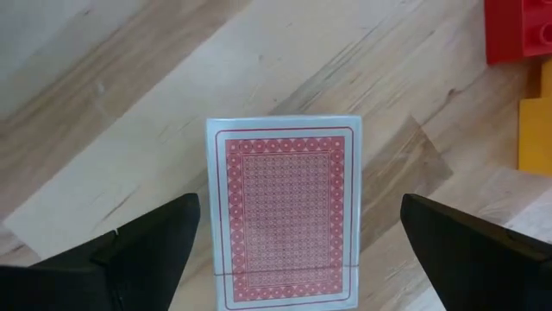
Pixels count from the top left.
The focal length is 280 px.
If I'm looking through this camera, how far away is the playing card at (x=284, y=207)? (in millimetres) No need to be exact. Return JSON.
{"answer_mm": 123}
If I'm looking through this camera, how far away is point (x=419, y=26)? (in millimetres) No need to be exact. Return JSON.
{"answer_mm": 135}
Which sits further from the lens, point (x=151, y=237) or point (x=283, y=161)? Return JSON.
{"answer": "point (x=283, y=161)"}
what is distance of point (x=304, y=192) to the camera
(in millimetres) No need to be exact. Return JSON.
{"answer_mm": 122}
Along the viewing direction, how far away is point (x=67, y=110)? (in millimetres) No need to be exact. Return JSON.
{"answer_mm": 128}
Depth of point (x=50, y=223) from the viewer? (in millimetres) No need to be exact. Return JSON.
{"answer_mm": 135}
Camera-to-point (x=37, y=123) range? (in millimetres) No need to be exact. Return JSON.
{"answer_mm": 127}
